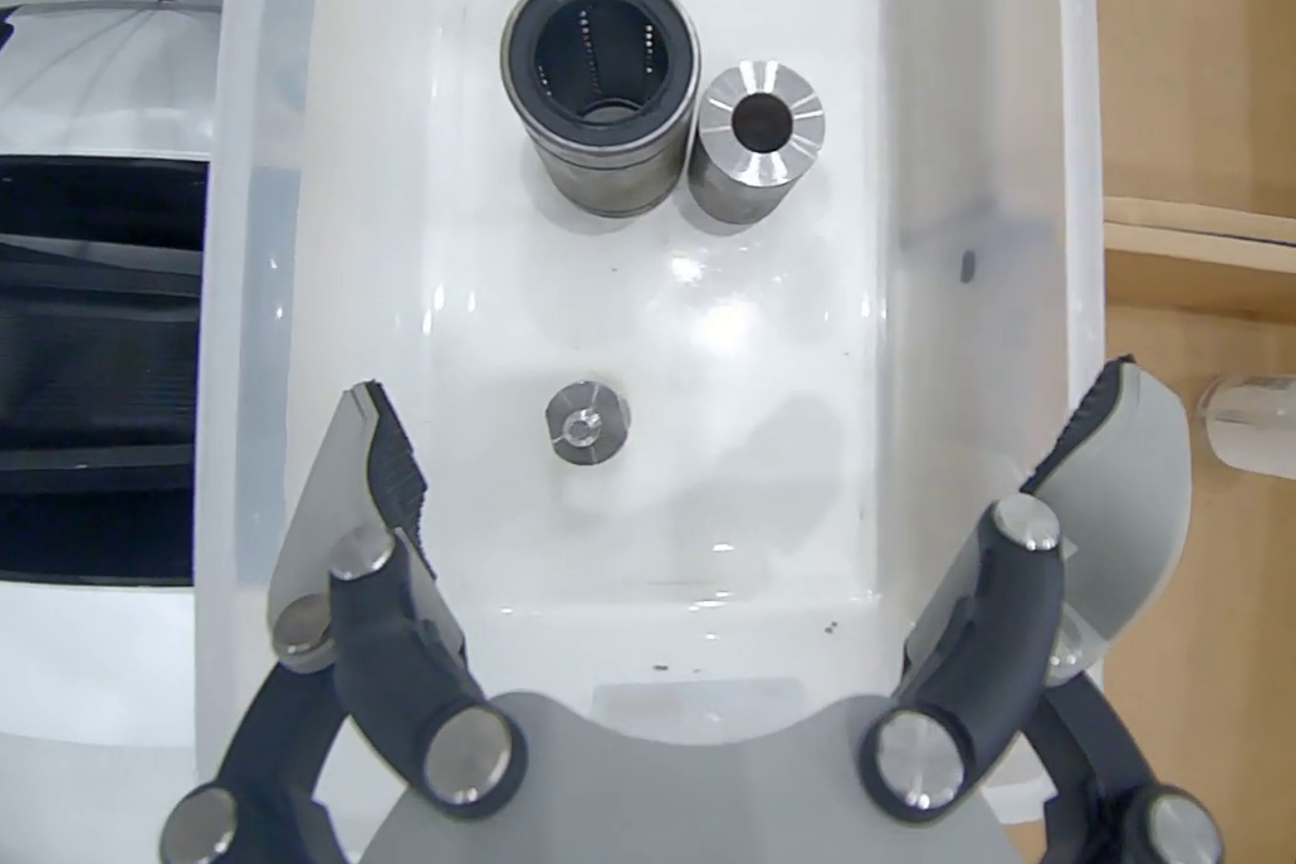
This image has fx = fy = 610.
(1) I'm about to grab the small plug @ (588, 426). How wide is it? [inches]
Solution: Roughly 0.9 in.
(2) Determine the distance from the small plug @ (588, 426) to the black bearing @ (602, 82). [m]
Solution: Close to 0.109 m.
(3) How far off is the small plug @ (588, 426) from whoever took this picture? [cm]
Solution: Looks like 17.0 cm.
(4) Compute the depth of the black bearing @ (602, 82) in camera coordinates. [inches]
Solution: Roughly 7.5 in.
